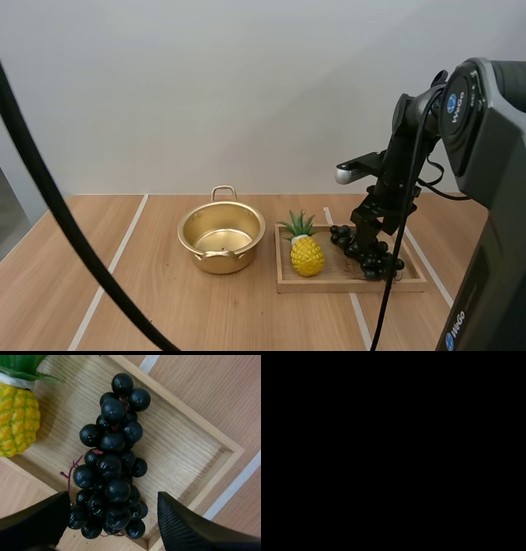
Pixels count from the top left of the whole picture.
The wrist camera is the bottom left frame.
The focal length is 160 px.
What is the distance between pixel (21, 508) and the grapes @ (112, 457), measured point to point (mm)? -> 166
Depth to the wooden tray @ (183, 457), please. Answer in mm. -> 172
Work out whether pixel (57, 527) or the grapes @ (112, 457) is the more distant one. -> grapes @ (112, 457)
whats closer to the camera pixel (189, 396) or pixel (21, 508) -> pixel (189, 396)
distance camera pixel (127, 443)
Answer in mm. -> 141
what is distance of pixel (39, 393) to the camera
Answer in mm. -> 167
